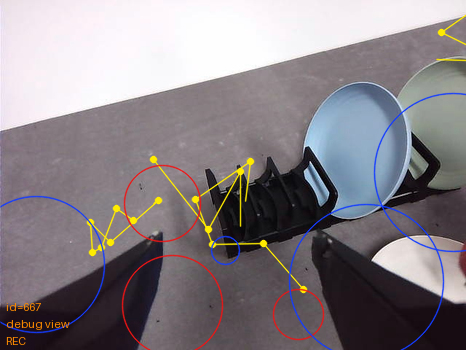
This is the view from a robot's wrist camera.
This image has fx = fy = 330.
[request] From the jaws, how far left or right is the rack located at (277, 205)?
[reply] right: 0.062 m
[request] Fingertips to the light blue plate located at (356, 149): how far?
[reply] around 0.424 m
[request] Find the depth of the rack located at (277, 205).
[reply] around 0.532 m
